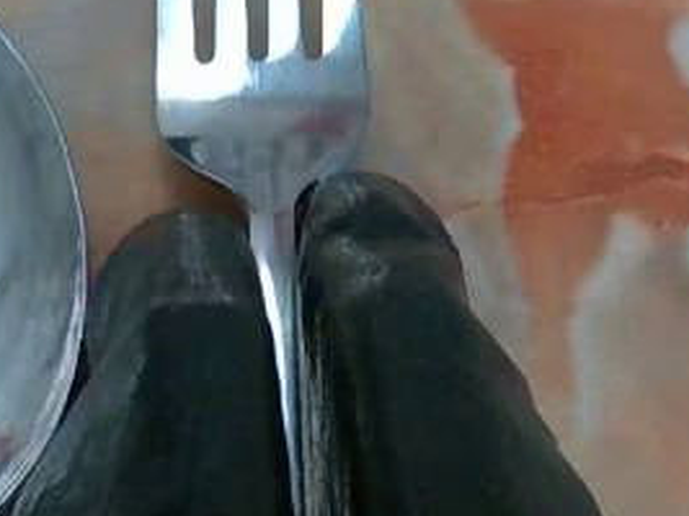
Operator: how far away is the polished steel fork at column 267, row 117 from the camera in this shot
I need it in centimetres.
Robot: 12.9 centimetres
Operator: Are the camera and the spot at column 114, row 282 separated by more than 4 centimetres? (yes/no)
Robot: Yes
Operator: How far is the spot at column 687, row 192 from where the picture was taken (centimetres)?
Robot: 14.7 centimetres
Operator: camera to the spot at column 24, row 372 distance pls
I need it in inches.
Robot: 3.6 inches
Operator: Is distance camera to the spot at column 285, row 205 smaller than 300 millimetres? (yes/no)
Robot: Yes
